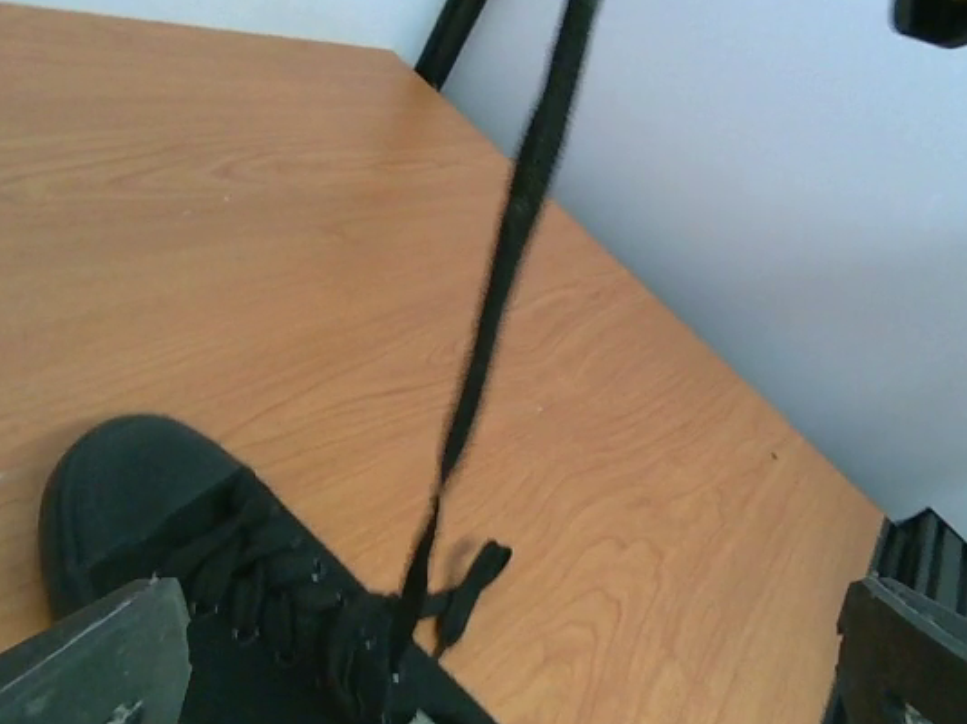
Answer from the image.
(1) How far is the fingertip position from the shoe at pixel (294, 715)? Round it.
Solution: Approximately 17 centimetres.
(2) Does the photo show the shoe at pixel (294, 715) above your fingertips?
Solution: No.
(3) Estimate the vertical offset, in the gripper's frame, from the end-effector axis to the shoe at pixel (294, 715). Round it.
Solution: 13 centimetres down.
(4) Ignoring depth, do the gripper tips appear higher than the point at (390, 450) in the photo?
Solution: No.
